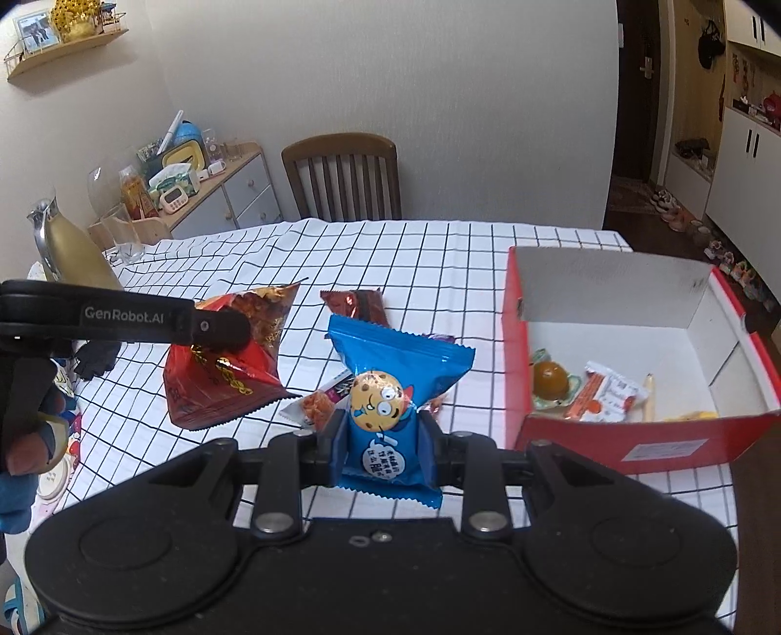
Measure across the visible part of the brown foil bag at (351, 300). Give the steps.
Actual span: about 8.2 cm
Opposite edges: (320, 293), (385, 309)
Span in the image = sqrt((385 - 320)^2 + (309 - 293)^2) = 67 px
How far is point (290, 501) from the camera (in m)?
0.06
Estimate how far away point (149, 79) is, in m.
0.85
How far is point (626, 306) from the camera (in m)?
0.36
